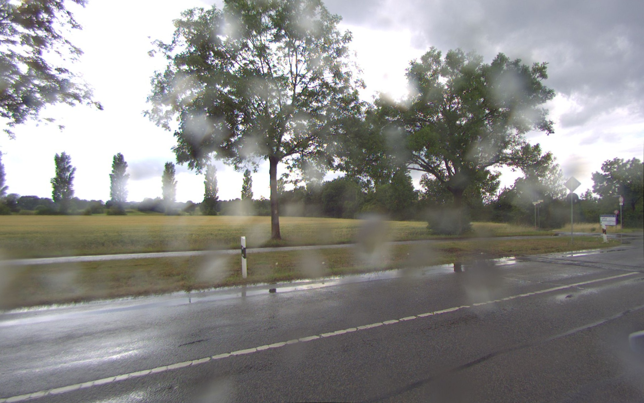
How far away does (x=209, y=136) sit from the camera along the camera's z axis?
45.2ft

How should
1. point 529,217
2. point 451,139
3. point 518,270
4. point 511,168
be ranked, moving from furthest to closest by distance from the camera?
1. point 529,217
2. point 511,168
3. point 451,139
4. point 518,270

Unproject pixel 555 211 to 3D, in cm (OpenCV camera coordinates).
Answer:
(3992, 119, 5715)

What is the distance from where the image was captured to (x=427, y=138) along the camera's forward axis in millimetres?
19185

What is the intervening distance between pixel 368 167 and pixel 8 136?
745 inches

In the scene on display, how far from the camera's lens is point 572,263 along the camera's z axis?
30.5 feet

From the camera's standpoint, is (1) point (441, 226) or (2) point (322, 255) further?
(1) point (441, 226)

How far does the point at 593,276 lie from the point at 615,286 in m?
0.98

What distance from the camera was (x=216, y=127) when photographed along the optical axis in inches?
513

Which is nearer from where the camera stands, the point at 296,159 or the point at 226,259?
the point at 226,259

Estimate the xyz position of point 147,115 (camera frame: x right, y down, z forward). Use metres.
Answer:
(-8.34, -3.98, 15.54)

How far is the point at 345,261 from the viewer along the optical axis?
10.2 metres

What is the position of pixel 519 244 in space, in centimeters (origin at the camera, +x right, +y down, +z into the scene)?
(918, 184, 1558)

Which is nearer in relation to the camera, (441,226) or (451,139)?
(451,139)

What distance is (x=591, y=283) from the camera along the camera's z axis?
6.72 meters

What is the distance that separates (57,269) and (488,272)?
426 inches

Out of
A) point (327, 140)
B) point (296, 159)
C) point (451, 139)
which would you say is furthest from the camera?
point (451, 139)

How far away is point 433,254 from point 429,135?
9.35 meters

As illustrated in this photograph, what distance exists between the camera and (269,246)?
14349mm

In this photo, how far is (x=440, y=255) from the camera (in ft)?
35.6

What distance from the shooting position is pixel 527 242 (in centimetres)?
1610

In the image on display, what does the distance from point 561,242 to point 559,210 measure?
51336 mm

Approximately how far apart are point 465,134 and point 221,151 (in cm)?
1564
